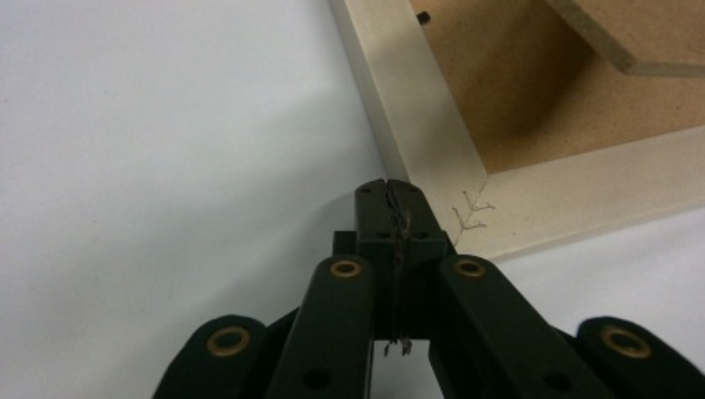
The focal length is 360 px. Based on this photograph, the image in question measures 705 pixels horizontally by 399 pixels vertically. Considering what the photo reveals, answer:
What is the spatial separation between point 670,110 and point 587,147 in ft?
0.162

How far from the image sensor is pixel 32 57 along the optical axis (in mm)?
134

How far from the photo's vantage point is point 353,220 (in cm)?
11.3

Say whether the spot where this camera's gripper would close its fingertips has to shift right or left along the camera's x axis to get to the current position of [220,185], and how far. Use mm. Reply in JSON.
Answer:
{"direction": "left", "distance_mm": 53}

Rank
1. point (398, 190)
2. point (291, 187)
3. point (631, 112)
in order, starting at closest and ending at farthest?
1. point (398, 190)
2. point (291, 187)
3. point (631, 112)

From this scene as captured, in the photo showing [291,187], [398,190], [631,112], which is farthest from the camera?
[631,112]

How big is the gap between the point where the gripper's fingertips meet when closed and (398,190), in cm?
1.8

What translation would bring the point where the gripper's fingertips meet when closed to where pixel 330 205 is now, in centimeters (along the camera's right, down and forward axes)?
(-1.7, -0.6, 0.4)

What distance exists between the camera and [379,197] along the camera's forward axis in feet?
0.317

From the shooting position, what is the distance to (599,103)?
15.2 centimetres

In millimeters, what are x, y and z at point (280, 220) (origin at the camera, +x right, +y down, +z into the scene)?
(-23, 6, 114)

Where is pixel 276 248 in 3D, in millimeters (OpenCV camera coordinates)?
(-23, 15, 111)

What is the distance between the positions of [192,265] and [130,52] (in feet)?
0.295

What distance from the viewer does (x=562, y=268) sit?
11.5 centimetres

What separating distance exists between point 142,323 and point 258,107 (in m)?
0.079

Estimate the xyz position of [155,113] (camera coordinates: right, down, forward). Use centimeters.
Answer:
(-7.0, -3.1, 12.7)

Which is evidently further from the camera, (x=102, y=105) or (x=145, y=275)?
(x=102, y=105)

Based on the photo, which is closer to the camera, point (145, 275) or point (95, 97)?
point (145, 275)

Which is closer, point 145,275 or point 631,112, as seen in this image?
point 145,275

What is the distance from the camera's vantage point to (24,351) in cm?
9.6

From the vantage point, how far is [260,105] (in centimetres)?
13.1

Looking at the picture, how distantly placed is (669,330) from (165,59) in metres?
0.194

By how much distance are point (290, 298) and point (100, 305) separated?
5.4 cm

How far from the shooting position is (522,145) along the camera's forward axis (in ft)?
0.447

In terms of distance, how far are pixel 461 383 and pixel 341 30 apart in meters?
0.132

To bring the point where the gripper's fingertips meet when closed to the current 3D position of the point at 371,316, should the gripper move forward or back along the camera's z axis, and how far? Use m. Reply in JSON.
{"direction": "back", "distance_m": 0.053}

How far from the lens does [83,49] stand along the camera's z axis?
13.7cm
